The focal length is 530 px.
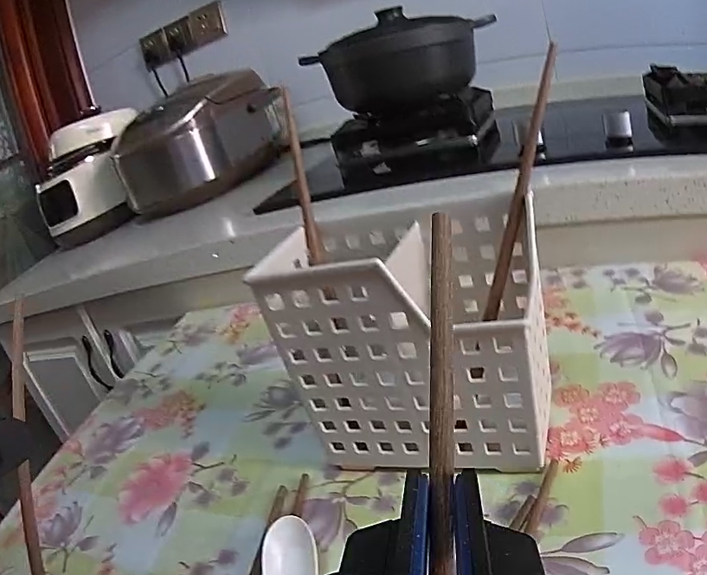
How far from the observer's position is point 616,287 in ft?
1.48

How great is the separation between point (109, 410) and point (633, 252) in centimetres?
57.7

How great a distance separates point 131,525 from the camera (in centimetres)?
35.7

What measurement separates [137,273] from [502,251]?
56.9 cm

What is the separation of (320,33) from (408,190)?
678 millimetres

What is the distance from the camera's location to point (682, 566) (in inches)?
7.77

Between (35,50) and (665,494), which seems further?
(35,50)

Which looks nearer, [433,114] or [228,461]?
[228,461]

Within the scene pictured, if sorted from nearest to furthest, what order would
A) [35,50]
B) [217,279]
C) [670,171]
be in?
[670,171]
[217,279]
[35,50]

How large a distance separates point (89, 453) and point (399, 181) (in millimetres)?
447

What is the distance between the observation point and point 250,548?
304 mm

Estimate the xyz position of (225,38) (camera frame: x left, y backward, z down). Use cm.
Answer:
(31.3, -113.3, -58.2)

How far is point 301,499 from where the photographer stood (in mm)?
329

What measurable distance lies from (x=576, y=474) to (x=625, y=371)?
106 millimetres

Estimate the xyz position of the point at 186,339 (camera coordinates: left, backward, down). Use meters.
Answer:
(0.210, -0.645, 0.059)

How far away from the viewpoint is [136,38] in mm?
1202

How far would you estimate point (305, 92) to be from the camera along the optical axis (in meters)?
1.14

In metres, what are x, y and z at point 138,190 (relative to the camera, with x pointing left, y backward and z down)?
(0.396, -0.914, -0.184)

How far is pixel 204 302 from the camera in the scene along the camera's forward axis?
70.9 cm

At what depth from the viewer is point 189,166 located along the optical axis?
0.88 metres

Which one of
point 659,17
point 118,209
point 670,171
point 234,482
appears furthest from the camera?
point 118,209

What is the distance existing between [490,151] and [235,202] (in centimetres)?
39.8

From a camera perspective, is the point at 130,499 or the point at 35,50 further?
the point at 35,50
